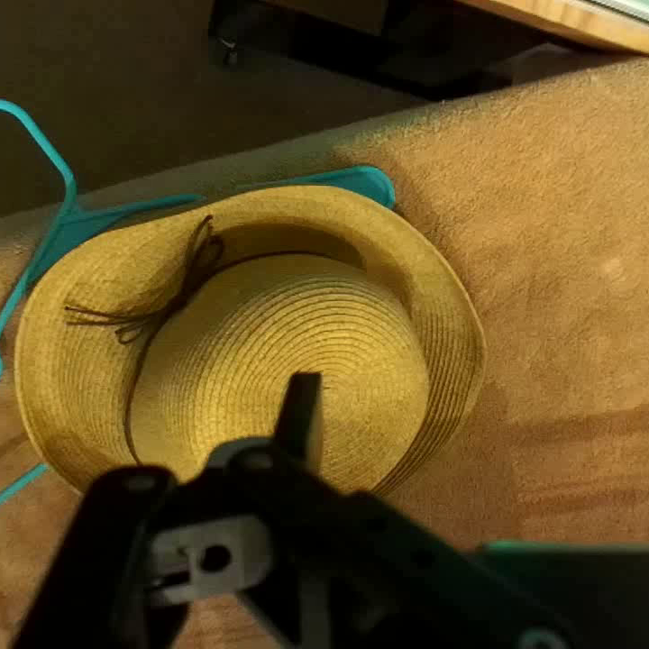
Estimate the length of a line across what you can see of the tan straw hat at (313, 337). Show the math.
True span ≈ 32.8 cm
Edge pixels: (17, 337), (482, 338)
Span in the image = √((482 - 17)² + (338 - 337)²) = 465 px
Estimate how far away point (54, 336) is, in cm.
43.0
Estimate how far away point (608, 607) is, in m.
0.085
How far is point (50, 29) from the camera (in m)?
1.129
